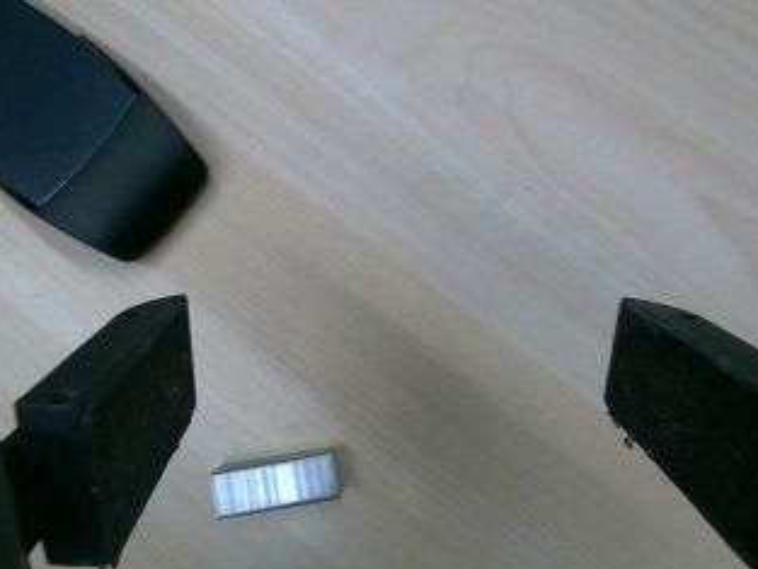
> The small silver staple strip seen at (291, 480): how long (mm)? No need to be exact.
Approx. 33 millimetres
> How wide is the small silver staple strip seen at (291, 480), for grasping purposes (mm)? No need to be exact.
Approx. 13 millimetres
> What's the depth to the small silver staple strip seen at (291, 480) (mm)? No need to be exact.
Approx. 140 millimetres
